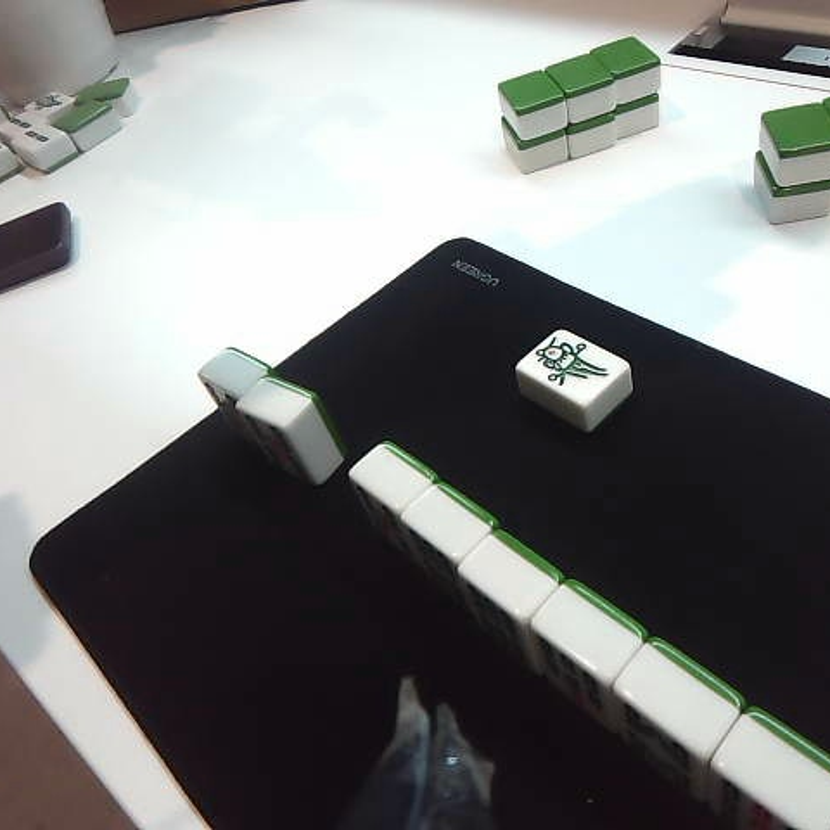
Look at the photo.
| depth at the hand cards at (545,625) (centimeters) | 24.7 |
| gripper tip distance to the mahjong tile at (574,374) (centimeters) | 26.2 |
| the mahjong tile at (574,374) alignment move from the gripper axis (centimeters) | right: 3.6 and down: 8.6 |
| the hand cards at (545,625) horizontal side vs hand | right |
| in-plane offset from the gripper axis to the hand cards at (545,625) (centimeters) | right: 2.0 and down: 10.4 |
